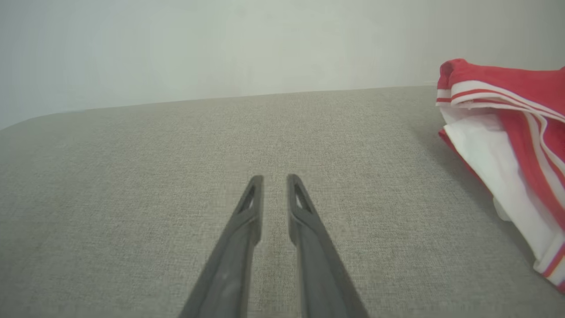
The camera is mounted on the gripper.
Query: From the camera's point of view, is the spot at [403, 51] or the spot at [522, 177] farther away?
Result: the spot at [403, 51]
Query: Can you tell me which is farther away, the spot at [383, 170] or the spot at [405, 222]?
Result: the spot at [383, 170]
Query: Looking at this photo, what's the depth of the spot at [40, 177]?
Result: 242 mm
